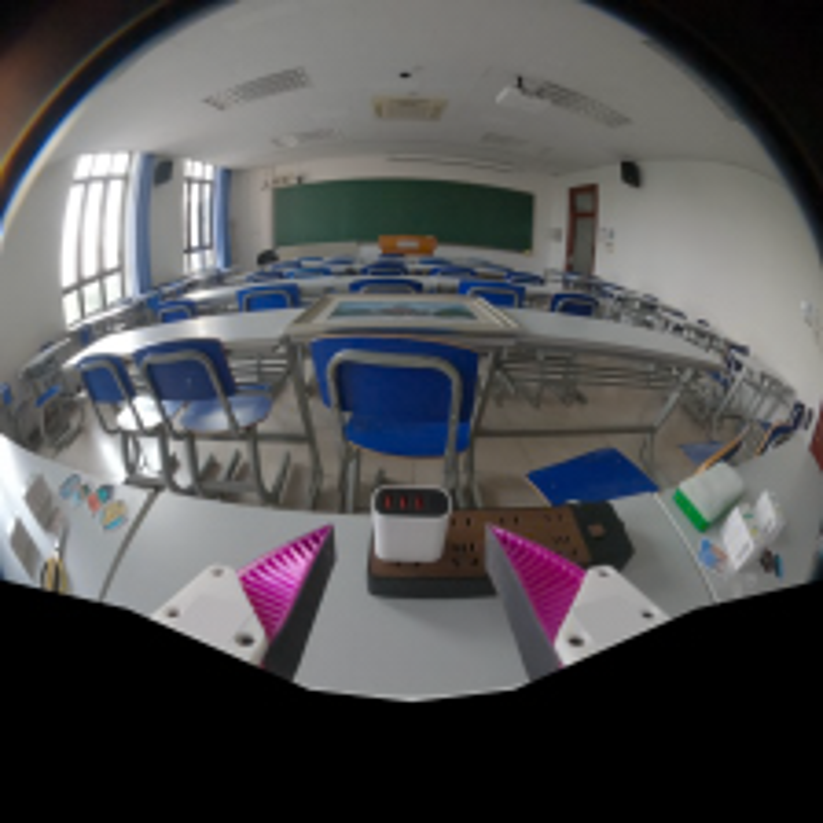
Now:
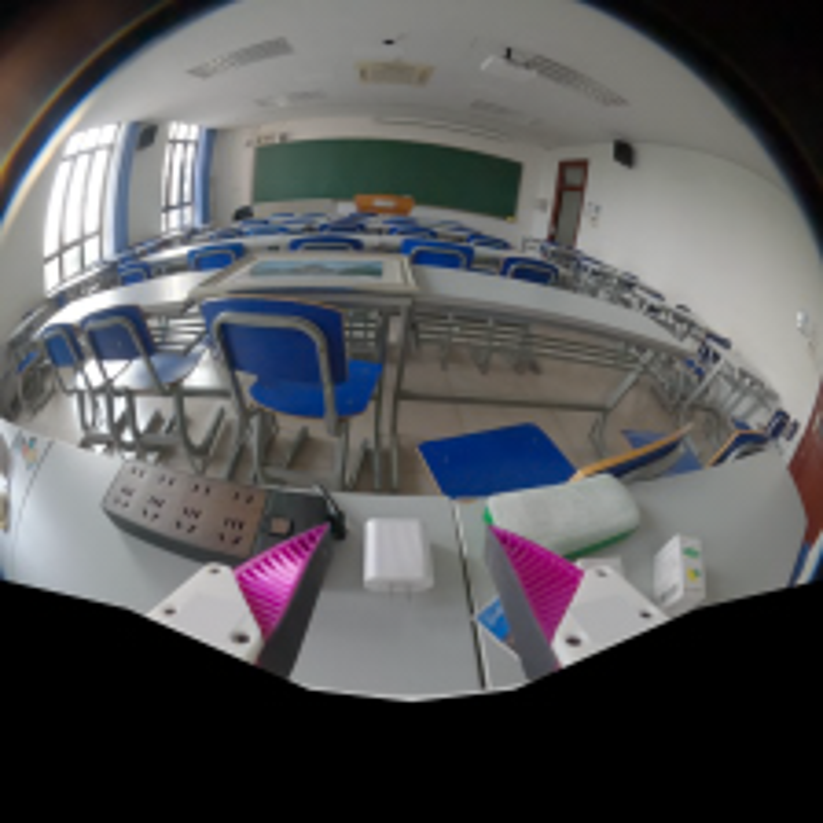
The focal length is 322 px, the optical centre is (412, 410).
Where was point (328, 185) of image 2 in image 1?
[349, 228]
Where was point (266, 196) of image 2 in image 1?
[287, 240]
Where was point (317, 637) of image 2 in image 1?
hidden
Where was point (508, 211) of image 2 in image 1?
[525, 244]
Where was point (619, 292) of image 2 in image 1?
[641, 315]
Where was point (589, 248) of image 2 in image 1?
[607, 273]
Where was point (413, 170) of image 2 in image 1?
[431, 209]
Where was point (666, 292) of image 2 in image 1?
[687, 309]
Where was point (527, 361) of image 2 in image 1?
[573, 392]
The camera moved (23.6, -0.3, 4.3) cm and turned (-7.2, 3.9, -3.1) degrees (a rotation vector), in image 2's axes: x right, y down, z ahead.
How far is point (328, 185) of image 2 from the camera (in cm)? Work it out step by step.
Same point in image 1: (349, 228)
Lens distortion: too large to triangulate
Depth by eye ≈ 499.1 cm
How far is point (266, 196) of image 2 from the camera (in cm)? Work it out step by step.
Same point in image 1: (287, 240)
Lens distortion: too large to triangulate
Depth by eye ≈ 487.6 cm
